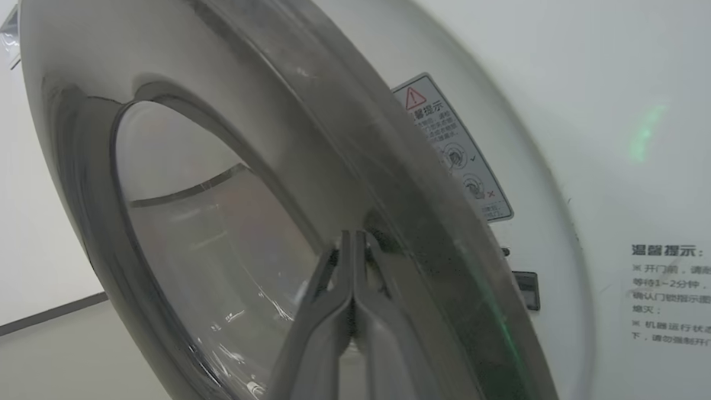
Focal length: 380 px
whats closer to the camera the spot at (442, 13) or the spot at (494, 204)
the spot at (442, 13)
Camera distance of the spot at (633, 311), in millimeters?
approx. 135 millimeters
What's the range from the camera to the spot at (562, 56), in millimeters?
approx. 115 millimeters
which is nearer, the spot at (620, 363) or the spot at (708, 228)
the spot at (708, 228)
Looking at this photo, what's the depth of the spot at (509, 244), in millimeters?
approx. 163 millimeters
